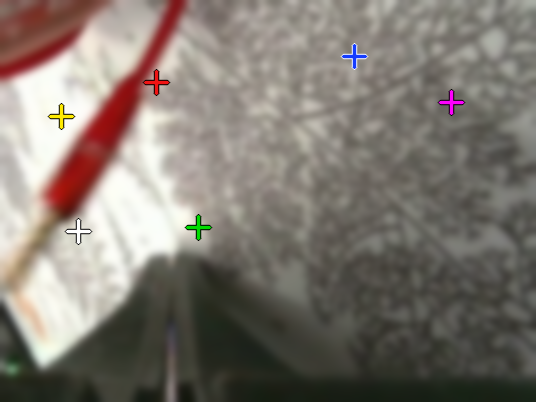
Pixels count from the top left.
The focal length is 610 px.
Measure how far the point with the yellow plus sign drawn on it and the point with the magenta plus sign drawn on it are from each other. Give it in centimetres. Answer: Measured point to point, the point with the yellow plus sign drawn on it and the point with the magenta plus sign drawn on it are 14.5 cm apart.
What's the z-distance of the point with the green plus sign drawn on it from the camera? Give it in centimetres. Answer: Relative to the camera, the point with the green plus sign drawn on it sits at a depth of 14.0 cm.
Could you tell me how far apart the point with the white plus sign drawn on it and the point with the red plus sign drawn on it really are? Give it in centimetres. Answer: The 3D distance between the point with the white plus sign drawn on it and the point with the red plus sign drawn on it comes to 10.4 cm.
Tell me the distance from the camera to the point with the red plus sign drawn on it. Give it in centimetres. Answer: From the viewpoint of this photo, the point with the red plus sign drawn on it is 13.2 cm away.
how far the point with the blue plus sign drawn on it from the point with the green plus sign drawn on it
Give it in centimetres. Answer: A string stretched from the point with the blue plus sign drawn on it to the point with the green plus sign drawn on it would measure 6.6 cm.
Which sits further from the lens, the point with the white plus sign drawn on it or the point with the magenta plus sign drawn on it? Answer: Of the pair the point with the magenta plus sign drawn on it and the point with the white plus sign drawn on it, the one farther out is the point with the white plus sign drawn on it.
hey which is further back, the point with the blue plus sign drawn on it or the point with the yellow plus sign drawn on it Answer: Of the point with the blue plus sign drawn on it and the point with the yellow plus sign drawn on it, the more remote from the camera is the point with the yellow plus sign drawn on it.
